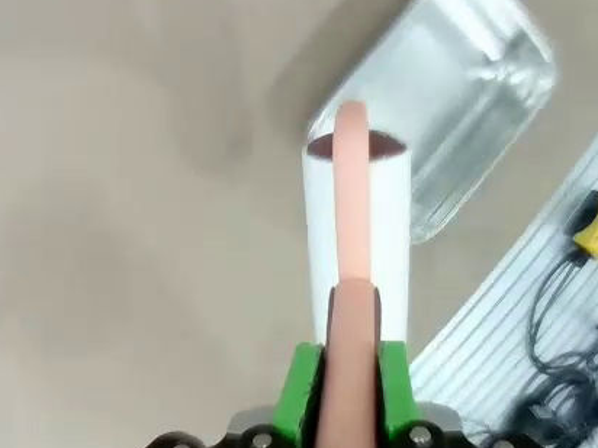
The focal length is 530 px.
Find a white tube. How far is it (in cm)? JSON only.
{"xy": [389, 173], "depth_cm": 19.4}
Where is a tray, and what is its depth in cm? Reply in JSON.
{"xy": [460, 73], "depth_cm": 40.3}
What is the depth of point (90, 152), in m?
0.33
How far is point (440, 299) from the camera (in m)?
0.47
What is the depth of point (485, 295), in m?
0.69
